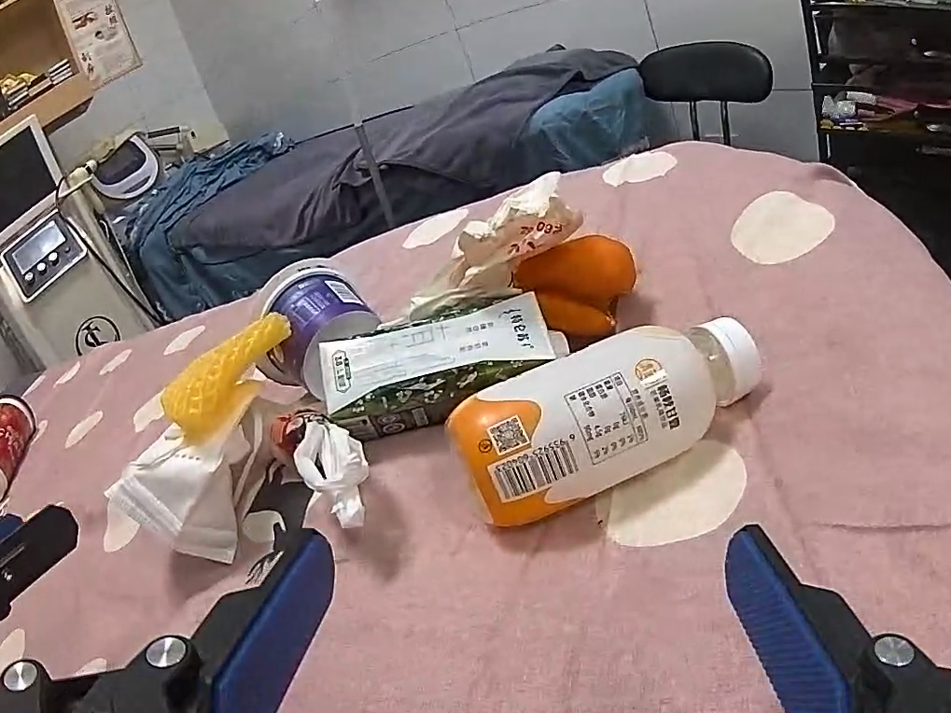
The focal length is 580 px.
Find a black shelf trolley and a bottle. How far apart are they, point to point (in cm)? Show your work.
Black shelf trolley: pixel (930, 88), depth ≈ 50.2 cm
Bottle: pixel (594, 426), depth ≈ 22.3 cm
Difference in the image plane ≈ 59.3 cm
Depth difference = 50.2 − 22.3 = 27.9 cm
Distance = √(difference in the image plane² + depth difference²) = √(59.3² + 27.9²) = 65.5 cm
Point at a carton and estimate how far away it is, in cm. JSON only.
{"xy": [437, 360], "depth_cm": 28.5}
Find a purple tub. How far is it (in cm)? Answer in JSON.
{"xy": [326, 313], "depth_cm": 32.0}
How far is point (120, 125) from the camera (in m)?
2.004
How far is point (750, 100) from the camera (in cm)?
97.3
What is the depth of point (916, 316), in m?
0.232
